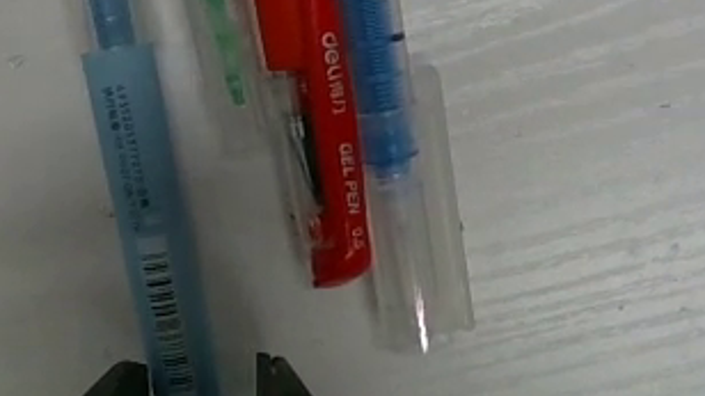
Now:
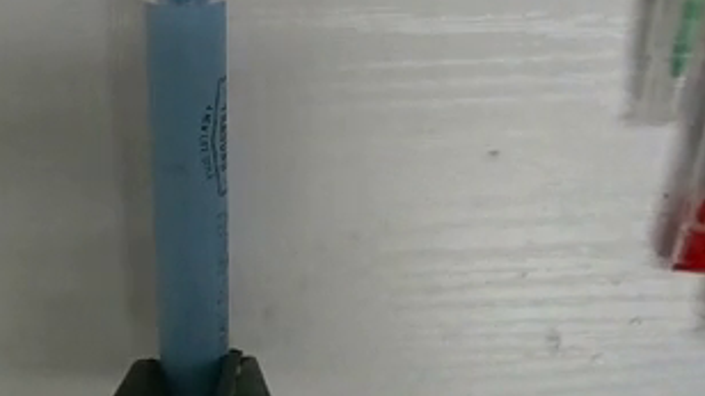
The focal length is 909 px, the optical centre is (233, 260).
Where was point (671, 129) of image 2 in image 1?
[265, 153]
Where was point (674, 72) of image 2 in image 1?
[237, 101]
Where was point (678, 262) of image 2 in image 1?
[314, 279]
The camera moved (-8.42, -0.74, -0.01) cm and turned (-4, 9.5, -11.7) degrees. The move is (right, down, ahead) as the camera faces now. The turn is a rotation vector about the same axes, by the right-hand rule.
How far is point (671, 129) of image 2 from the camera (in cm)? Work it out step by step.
In image 1: (265, 153)
Lens distortion: small
Corrected for the turn = (265, 153) rotated by (4, -9.5, 11.7) degrees = (142, 81)
Disparity in x = 142 - 671 = -529 px
Pixels from centre = 142 - 233 = -91 px
Depth = (focal length * move right - pixels from centre * move ahead) / disparity = (909 * (-8.42) - (-91) * (-0.01)) / (-529) = (-7653.78 - 0.91) / (-529) = -7654.69 / (-529) = 14.5 cm
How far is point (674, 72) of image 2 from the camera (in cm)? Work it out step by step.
In image 1: (237, 101)
Lens distortion: small
Corrected for the turn = (237, 101) rotated by (4, -9.5, 11.7) degrees = (125, 22)
Disparity in x = 125 - 674 = -549 px
Pixels from centre = 125 - 233 = -108 px
Depth = (focal length * move right - pixels from centre * move ahead) / disparity = (909 * (-8.42) - (-108) * (-0.01)) / (-549) = (-7653.78 - 1.08) / (-549) = -7654.86 / (-549) = 13.9 cm
